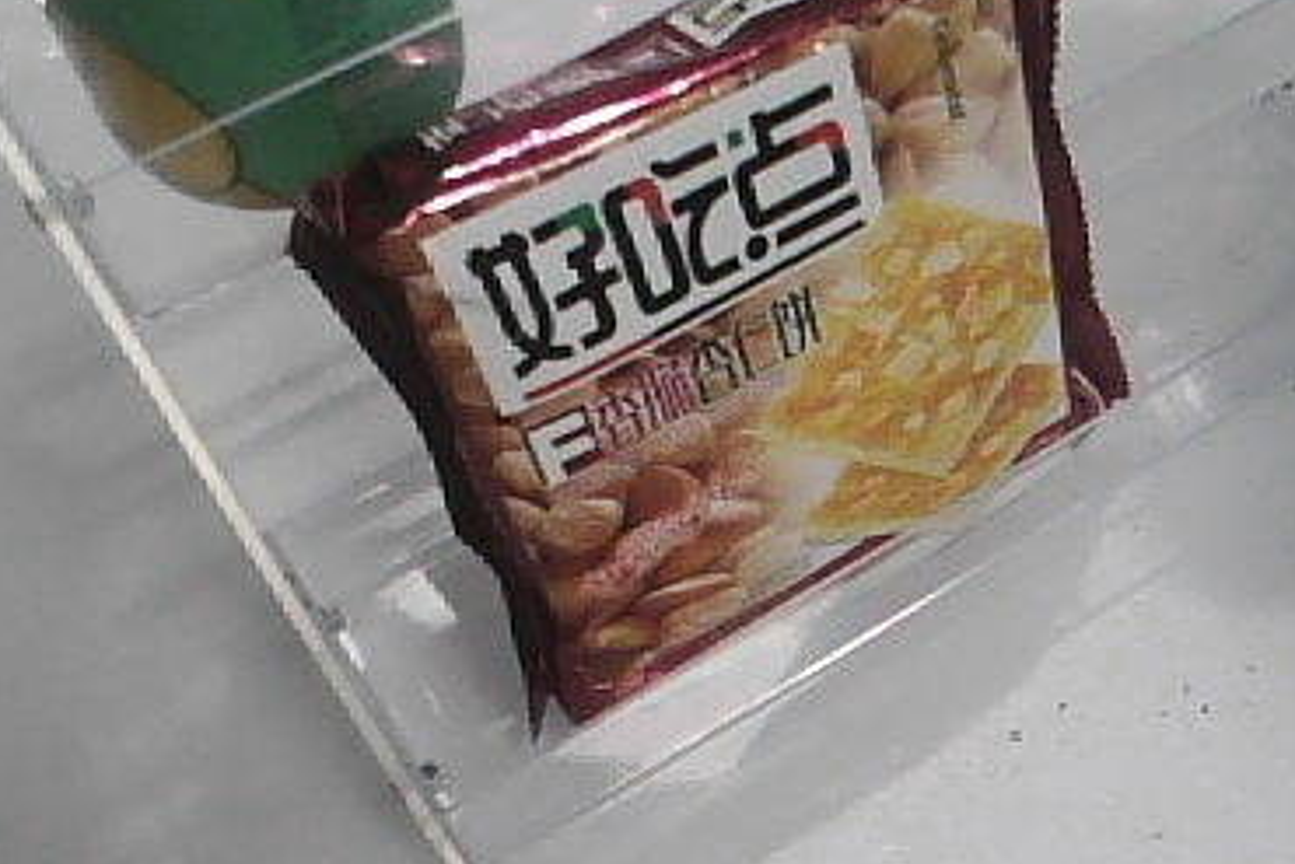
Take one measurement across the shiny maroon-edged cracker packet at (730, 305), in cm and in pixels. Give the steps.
Actual size ≈ 13.3 cm
Endpoints: (436, 458), (1060, 135)
Size in pixels = √((1060 - 436)² + (458 - 135)²) = 703 px
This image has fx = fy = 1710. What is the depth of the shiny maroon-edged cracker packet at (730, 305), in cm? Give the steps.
Depth = focal length × actual size / size in pixels = 1710 × 13.3 / 703 = 32.4 cm
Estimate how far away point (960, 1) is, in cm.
29.9
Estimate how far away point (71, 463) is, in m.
0.400
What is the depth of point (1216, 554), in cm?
38.2
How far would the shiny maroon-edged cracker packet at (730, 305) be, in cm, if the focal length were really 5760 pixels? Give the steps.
Depth = focal length × actual size / size in pixels = 5760 × 13.3 / 703 = 109.0 cm
